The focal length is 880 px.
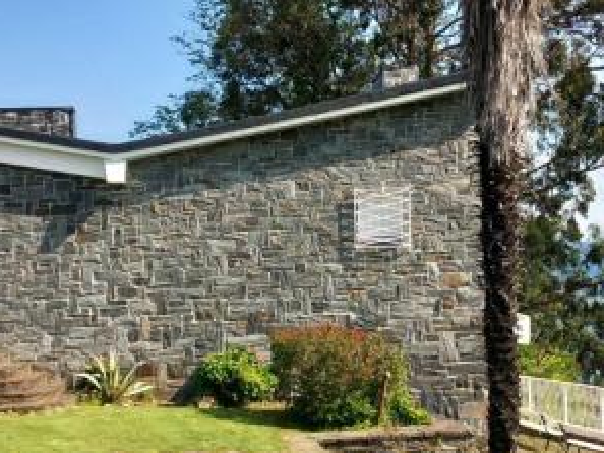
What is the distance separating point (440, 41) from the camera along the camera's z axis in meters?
27.0

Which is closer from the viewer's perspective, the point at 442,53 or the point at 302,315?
the point at 302,315

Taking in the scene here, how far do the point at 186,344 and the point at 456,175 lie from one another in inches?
216

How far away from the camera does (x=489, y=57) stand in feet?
31.7

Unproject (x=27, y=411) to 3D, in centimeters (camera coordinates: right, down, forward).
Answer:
(-429, 289, 1368)

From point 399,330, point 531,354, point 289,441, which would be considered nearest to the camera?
point 289,441

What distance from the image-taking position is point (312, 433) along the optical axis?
1275 cm

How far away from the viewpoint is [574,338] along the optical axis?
27.0 meters

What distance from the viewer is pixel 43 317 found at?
49.6ft

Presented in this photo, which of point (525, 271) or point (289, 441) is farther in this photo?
point (525, 271)

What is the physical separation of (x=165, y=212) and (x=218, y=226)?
3.15 feet

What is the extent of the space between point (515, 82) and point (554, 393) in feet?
32.3

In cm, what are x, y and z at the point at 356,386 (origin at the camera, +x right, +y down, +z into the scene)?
(82, 240, 1321)

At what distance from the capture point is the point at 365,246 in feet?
49.2

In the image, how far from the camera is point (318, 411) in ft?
43.2

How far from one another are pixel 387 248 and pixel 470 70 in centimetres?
552

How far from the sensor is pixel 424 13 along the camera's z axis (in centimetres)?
2610

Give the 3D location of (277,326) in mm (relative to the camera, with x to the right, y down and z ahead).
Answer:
(-422, 1708, 15087)

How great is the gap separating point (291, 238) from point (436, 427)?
420 cm

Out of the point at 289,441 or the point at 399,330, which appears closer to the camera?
the point at 289,441

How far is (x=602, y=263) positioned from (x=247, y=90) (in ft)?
40.2

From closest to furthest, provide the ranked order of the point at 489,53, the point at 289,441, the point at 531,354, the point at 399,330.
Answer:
the point at 489,53
the point at 289,441
the point at 399,330
the point at 531,354

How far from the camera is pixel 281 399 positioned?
14719 mm
